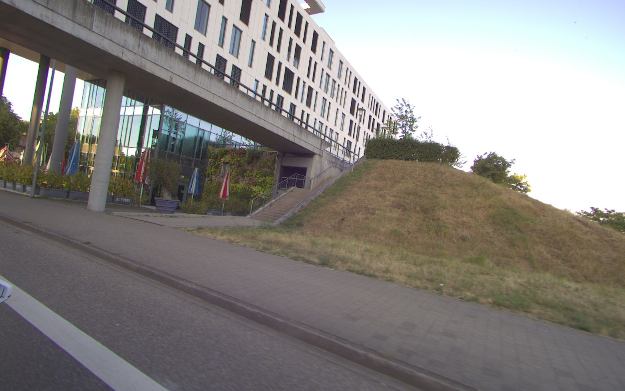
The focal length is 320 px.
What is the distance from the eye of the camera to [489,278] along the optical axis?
8.58 m

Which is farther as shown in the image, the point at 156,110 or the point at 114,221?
the point at 156,110

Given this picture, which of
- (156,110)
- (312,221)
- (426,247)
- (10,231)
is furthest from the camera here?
(156,110)

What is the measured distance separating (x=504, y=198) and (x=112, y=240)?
17.7 metres

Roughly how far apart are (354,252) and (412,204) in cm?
833

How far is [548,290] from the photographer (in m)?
7.62

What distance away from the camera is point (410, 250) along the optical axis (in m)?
13.1

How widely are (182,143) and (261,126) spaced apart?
17.4 m

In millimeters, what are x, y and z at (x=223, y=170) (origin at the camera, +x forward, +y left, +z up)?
(29118, 8176, 2946)

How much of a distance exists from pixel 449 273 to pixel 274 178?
19.1 metres

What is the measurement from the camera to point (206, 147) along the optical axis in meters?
29.9

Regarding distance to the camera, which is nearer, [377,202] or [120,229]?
[120,229]

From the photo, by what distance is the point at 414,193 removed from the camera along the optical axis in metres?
18.3

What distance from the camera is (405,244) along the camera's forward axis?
13493 mm

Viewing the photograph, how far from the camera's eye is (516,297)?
20.4 feet

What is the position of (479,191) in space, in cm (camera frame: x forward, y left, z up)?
(1783, -921, 68)

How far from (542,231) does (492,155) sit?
1128cm

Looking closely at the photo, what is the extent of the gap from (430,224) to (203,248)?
10.9 m

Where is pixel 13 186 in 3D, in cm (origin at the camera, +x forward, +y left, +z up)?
(1718, 1606, 89)

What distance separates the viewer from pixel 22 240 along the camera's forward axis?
6.53 metres

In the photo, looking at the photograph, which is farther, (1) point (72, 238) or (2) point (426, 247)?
(2) point (426, 247)

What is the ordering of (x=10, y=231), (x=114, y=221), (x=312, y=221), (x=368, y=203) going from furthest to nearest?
(x=368, y=203)
(x=312, y=221)
(x=114, y=221)
(x=10, y=231)

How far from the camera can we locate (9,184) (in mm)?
17383
